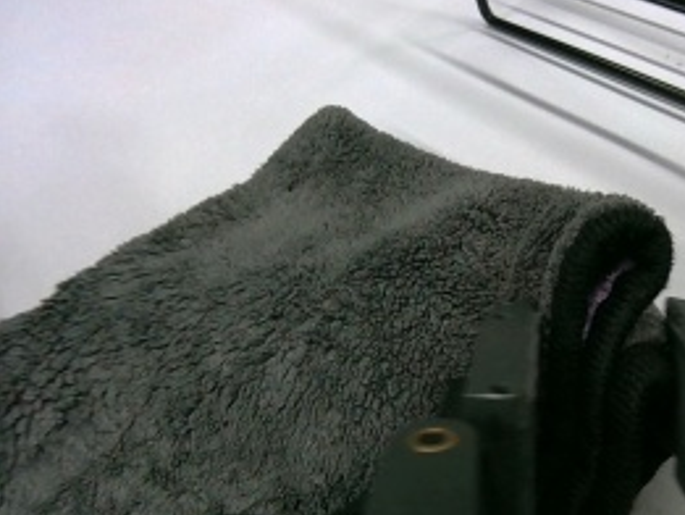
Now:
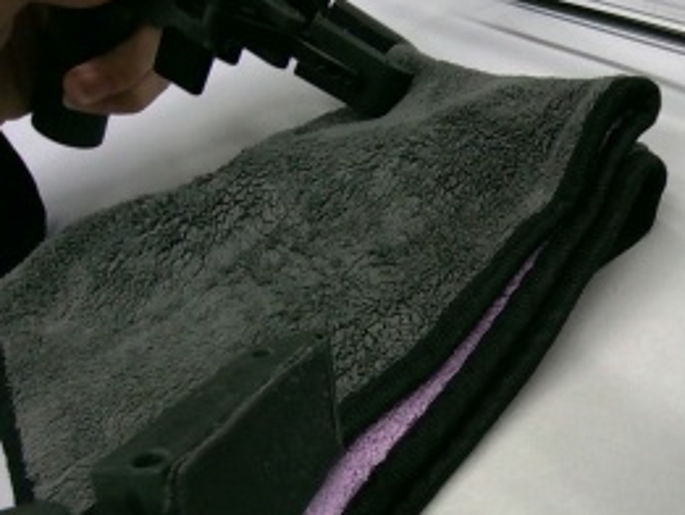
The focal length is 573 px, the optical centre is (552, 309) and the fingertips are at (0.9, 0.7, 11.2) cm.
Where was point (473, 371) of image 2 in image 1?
out of view
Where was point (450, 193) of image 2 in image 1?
[389, 406]
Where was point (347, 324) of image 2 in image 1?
out of view
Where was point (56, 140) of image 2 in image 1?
out of view
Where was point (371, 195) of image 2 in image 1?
[265, 406]
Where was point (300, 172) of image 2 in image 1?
[150, 352]
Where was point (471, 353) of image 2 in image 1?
out of view
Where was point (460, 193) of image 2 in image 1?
[405, 407]
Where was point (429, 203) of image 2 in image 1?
[357, 424]
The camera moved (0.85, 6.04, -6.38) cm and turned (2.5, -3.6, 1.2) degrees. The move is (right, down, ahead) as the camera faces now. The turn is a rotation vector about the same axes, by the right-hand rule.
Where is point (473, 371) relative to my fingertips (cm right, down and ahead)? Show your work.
In image 1: out of view, so can't triangulate
Depth ≈ 15.4 cm
Right of the camera = (x - centre x) * depth / focal length = (473 - 552) * 15.4 / 573 = -2.1 cm
Down from the camera = (y - centre y) * depth / focal length = (371 - 309) * 15.4 / 573 = 1.7 cm
From the fingertips = (right, down, depth) - fingertips = (-2.1, 1.7, 15.4) - (0.9, 0.7, 11.2) = (-3.0, 1.0, 4.2) cm
Would the fingertips close on that exact spot? no
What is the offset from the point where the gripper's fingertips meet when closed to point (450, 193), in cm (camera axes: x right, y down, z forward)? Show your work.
In image 1: (389, 406)
Lens distortion: small
With the camera's turn undone = (389, 406) rotated by (-2.5, 3.6, -1.2) degrees = (428, 433)
Shift in y = 433 - 193 = 240 px
Pixels from centre = 433 - 309 = 124 px
Depth = (focal length * move down - pixels from centre * move ahead) / shift = (573 * 6.04 - 124 * (-6.38)) / 240 = (3460.92 - (-791.12)) / 240 = 4252.04 / 240 = 17.7 cm
Right of the camera = (x - centre x) * depth / focal length = (450 - 552) * 17.7 / 573 = -3.2 cm
Down from the camera = (y - centre y) * depth / focal length = (193 - 309) * 17.7 / 573 = -3.6 cm
From the fingertips = (right, down, depth) - fingertips = (-3.2, -3.6, 17.7) - (0.9, 0.7, 11.2) = (-4.1, -4.3, 6.5) cm
Would the fingertips close on that exact spot? no
